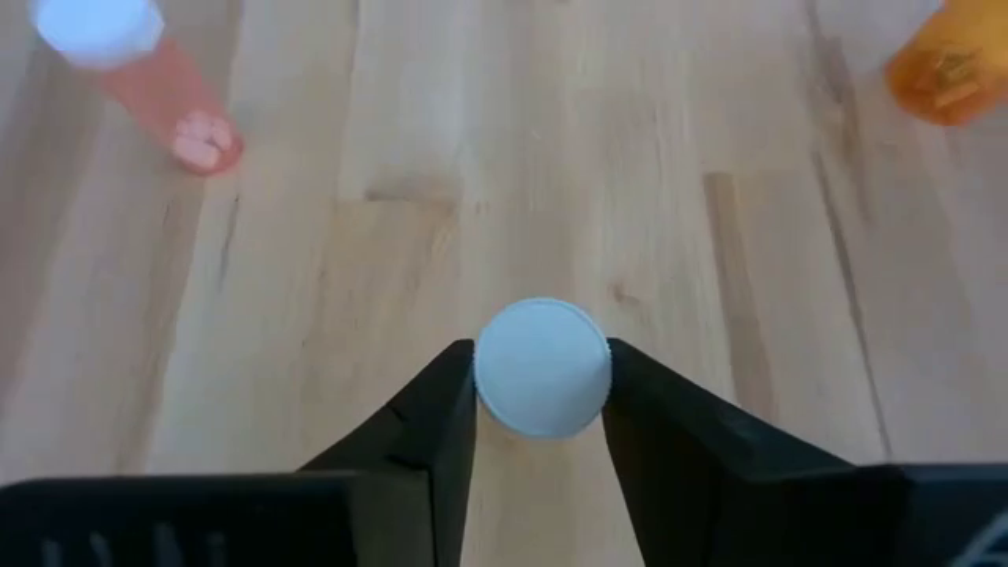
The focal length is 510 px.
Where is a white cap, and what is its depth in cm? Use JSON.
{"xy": [541, 364], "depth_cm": 9.4}
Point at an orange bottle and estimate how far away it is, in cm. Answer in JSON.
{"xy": [947, 73], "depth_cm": 18.5}
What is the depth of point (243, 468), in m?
0.149
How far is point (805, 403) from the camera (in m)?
0.159
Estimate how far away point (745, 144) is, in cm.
19.2
